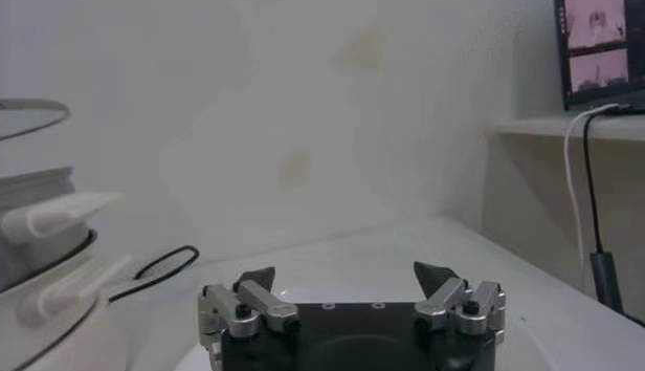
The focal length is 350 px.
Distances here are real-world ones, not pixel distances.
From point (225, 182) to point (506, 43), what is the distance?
0.575 meters

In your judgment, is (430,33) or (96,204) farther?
(430,33)

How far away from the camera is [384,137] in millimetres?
634

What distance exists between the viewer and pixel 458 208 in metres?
0.683

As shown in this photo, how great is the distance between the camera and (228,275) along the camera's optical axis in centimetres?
56.0

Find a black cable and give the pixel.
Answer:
[174,271]

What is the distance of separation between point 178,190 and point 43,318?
1.171 feet

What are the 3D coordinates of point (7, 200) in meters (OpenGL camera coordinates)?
(-0.233, -0.011, -0.258)

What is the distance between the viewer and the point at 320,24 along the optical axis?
1.908 ft

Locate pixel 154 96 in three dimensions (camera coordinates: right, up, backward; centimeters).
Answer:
(-27.5, 14.4, -57.0)

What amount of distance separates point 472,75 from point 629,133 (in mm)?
292

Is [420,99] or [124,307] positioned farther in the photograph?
[420,99]

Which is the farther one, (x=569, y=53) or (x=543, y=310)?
(x=569, y=53)

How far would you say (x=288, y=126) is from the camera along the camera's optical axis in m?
0.607

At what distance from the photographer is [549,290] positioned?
14.83 inches

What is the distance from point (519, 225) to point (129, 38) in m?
0.801

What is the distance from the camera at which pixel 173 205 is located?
1.987 ft

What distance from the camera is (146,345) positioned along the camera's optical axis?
1.348ft
